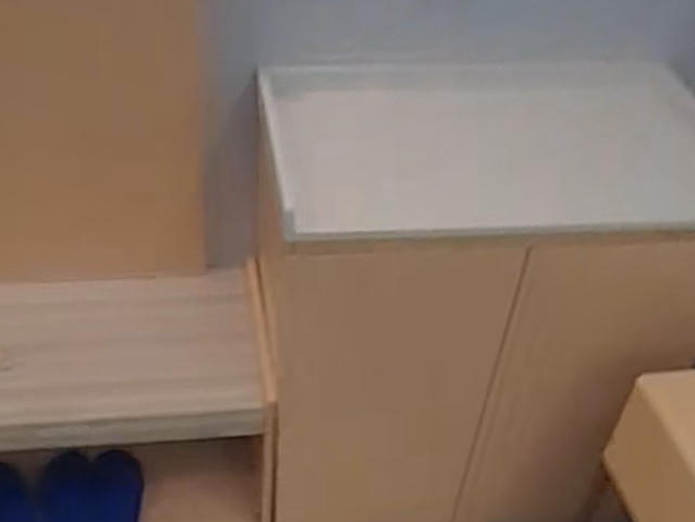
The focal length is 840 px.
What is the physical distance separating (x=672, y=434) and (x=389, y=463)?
0.52 m

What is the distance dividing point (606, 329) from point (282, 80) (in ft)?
2.17

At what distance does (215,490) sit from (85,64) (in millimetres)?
944

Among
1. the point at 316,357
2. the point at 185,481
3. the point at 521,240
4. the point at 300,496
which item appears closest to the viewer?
the point at 521,240

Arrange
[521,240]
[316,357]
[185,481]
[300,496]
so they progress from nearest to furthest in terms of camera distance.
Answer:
[521,240]
[316,357]
[300,496]
[185,481]

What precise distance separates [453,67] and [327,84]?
23.1 cm

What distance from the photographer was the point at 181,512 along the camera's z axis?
1.65m

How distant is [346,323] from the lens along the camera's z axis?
52.48 inches

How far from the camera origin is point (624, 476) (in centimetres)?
120.4

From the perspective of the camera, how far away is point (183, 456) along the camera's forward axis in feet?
5.75

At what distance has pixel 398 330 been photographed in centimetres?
134.2

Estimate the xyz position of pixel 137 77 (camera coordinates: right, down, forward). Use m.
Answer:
(-0.268, -0.226, 1.113)

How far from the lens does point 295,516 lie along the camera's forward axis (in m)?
1.55

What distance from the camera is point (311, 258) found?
124.4 cm

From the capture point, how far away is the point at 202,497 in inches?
66.47

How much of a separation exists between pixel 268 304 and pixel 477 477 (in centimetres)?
51.3

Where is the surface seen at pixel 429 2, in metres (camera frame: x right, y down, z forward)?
(0.104, -0.324, 1.160)

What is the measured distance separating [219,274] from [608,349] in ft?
2.40

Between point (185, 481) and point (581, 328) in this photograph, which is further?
point (185, 481)

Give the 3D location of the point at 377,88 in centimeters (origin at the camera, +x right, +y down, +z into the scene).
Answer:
(4.8, -28.2, 149.6)

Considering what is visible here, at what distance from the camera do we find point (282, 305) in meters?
1.32

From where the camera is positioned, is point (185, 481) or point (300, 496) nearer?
point (300, 496)

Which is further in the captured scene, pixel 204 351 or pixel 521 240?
pixel 204 351
